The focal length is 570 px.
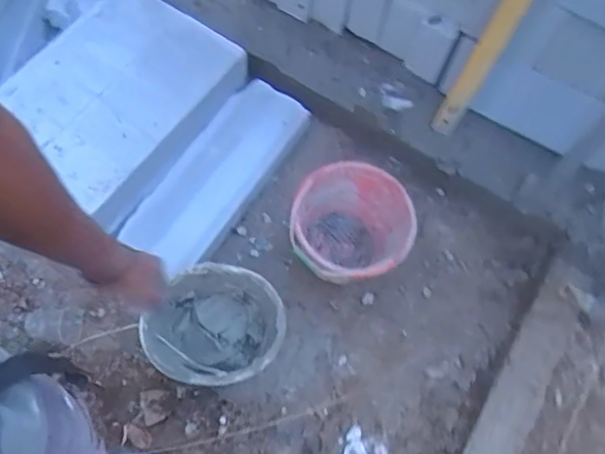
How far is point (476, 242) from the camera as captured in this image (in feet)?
4.977

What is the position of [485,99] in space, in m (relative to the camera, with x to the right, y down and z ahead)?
(0.458, -0.319, 1.456)

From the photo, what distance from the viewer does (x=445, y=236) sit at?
1.544 m

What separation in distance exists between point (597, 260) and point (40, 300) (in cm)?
130.5

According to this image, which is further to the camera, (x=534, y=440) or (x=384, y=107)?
(x=384, y=107)

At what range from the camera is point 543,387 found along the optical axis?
1.289 metres

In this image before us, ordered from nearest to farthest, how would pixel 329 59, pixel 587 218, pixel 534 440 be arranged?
1. pixel 534 440
2. pixel 587 218
3. pixel 329 59

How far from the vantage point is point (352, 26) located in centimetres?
152.1

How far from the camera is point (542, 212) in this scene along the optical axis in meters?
1.446

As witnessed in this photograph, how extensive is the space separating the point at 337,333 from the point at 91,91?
0.805 meters

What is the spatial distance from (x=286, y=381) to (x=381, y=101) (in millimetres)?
739

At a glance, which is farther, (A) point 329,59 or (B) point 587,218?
(A) point 329,59

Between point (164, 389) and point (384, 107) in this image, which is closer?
point (164, 389)

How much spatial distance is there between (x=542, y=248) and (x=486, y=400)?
0.411 m

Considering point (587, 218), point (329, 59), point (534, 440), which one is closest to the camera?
point (534, 440)

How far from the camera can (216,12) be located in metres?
1.568

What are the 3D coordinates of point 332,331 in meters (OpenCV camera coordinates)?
(0.070, 0.244, 1.337)

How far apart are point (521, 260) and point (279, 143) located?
0.680 meters

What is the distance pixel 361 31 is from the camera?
1516mm

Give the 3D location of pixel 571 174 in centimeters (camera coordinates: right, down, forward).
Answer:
(66.2, -12.9, 143.9)

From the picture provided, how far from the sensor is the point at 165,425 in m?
1.253

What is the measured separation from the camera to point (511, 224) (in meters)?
1.480

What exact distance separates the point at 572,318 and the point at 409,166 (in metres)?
0.531
